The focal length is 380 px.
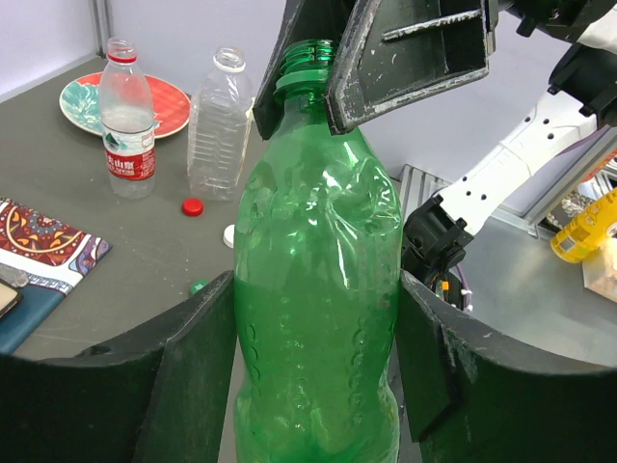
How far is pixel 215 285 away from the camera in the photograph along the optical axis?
0.128 meters

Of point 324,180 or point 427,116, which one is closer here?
point 324,180

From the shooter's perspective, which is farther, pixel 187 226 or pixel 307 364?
pixel 187 226

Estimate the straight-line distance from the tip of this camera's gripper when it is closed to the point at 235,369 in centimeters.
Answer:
34.3

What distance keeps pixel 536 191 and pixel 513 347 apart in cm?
83.3

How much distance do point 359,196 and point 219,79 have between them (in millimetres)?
432

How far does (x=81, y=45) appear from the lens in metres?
0.792

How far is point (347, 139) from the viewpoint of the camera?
0.125m

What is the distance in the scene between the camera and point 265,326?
11.5 cm

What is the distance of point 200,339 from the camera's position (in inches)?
3.86

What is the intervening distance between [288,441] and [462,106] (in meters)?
0.741

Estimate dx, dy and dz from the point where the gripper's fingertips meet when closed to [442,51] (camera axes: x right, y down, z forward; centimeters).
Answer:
(5.2, -9.3, 0.4)

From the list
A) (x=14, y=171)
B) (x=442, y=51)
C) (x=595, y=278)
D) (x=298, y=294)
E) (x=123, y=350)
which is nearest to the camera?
(x=123, y=350)

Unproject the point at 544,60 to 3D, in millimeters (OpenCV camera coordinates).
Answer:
(394, -293, 636)

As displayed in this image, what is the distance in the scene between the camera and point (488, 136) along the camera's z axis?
0.748 metres

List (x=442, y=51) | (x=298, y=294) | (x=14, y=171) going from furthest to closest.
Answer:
(x=14, y=171), (x=442, y=51), (x=298, y=294)

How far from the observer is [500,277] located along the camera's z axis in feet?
2.236

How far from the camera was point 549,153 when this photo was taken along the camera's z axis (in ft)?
1.482

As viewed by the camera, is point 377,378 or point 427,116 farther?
point 427,116

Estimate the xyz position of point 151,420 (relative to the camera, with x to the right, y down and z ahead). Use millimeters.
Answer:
(-31, 36, 71)

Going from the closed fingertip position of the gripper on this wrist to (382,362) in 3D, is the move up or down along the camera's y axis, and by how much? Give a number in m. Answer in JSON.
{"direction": "down", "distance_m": 0.023}

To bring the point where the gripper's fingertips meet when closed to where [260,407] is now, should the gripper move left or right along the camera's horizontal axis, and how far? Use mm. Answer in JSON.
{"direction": "left", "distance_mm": 18}

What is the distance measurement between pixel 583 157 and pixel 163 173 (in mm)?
764

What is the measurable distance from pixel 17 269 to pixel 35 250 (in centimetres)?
3.1

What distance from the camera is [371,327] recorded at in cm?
11.7

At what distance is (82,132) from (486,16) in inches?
26.42

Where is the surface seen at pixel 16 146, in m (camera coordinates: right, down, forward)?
(-0.458, -0.133, 0.575)
